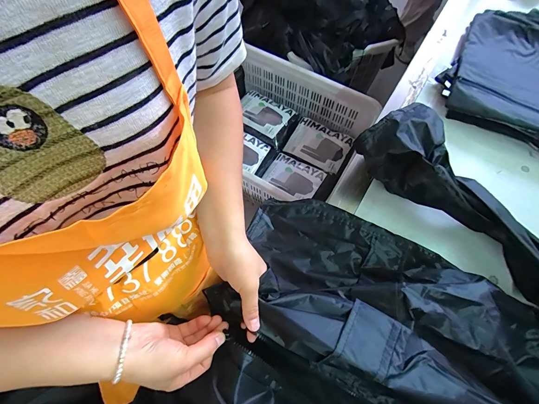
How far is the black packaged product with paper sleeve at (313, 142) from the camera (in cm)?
127.0
